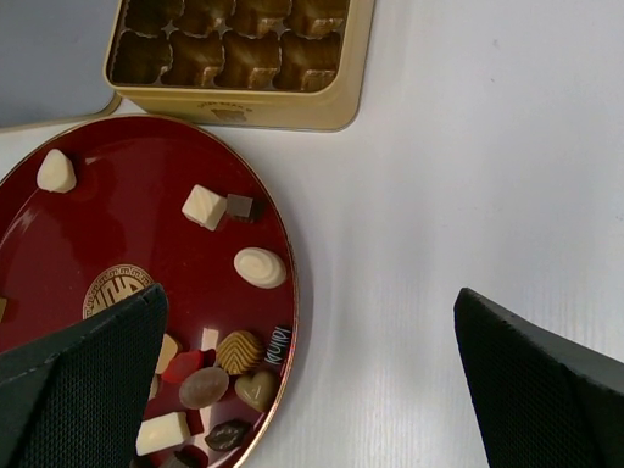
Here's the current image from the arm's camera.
### Which of these two is further from the camera: the shallow silver lid at 29,34, the white counter at 511,132?
the shallow silver lid

### how far away is the chocolates at 240,352 from the camera in this shot
Give it in m.
0.318 m

### Estimate the true distance between the chocolates at 240,352 and the square gold tin at 232,109. Give it in m.
0.170 m

### please estimate depth for the square gold tin at 232,109
Give it in m.
0.341 m

### What distance is the round red plate at 110,223 from the camera at? Give it in m.
0.387 m

### Checking: how far is the round red plate at 110,223 from the spot at 438,40? Give it in m.
0.290 m

### Tell me how far into the scene the spot at 527,374 sits, measured from the camera. Give it in m.
0.097 m

